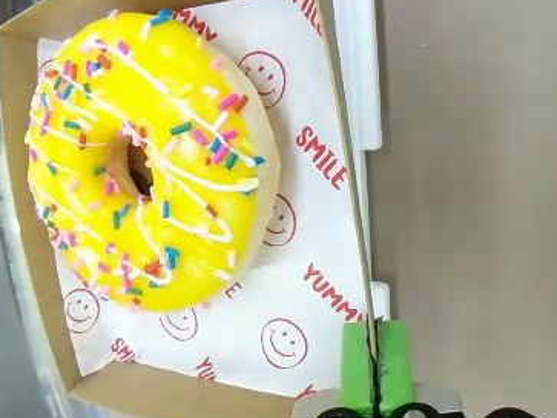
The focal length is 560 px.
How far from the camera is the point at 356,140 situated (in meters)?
0.38

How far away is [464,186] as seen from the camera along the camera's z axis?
1.223 feet

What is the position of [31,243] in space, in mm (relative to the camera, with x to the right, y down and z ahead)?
(-101, 14, 211)

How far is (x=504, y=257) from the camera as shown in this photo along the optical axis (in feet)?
1.22

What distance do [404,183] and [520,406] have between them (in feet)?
0.66

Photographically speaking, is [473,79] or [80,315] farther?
[473,79]

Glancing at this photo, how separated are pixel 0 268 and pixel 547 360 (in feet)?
7.80

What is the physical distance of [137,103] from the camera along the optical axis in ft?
0.52

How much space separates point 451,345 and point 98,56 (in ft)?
1.13

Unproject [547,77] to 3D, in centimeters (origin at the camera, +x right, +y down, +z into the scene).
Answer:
(17.5, -8.7, 32.8)

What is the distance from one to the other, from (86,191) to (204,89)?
0.06 meters

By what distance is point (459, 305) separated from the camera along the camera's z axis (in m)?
0.40

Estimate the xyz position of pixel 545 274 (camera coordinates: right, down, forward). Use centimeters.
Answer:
(18.8, 4.8, 36.0)

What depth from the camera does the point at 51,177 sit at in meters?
0.18

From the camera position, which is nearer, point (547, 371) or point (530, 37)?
point (530, 37)

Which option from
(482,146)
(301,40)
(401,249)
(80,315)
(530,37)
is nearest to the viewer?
(301,40)

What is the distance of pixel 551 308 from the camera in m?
0.36

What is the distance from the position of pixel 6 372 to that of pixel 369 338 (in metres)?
2.82

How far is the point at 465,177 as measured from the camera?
371 millimetres

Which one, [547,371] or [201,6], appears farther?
[547,371]

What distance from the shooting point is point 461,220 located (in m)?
0.38

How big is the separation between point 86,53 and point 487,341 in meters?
0.35

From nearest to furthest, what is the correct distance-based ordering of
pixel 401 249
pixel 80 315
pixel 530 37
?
pixel 80 315 → pixel 530 37 → pixel 401 249
